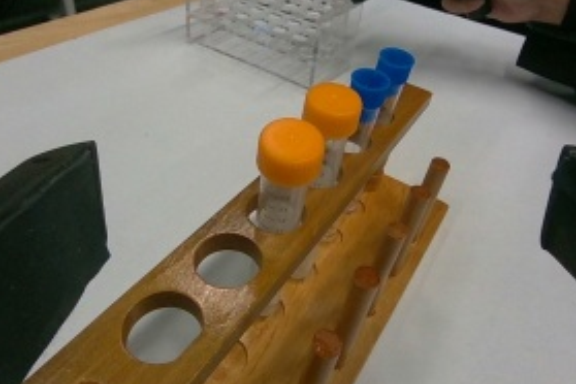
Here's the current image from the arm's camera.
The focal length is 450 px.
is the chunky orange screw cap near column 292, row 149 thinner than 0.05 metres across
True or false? True.
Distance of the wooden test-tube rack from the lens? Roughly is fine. Around 0.20 metres.
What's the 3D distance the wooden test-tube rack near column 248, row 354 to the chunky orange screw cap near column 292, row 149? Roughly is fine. ~0.11 metres
